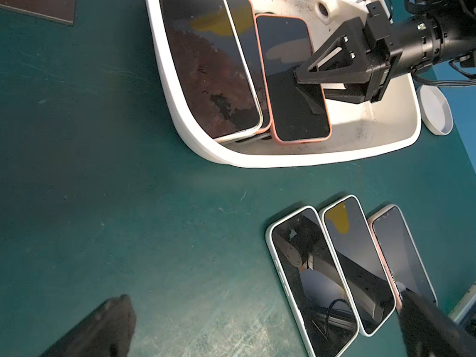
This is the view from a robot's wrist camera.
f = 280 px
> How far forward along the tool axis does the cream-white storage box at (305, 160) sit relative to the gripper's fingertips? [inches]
Around 6.2 in to go.
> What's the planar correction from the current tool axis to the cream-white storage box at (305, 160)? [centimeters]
You'd move 3.4 cm to the right and 4.3 cm down.
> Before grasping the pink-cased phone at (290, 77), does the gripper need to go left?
Nope
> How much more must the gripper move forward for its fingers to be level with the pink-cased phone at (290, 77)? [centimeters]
Around 25.6 cm to go.
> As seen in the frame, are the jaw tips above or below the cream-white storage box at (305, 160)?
In the frame, the jaw tips are below the cream-white storage box at (305, 160).
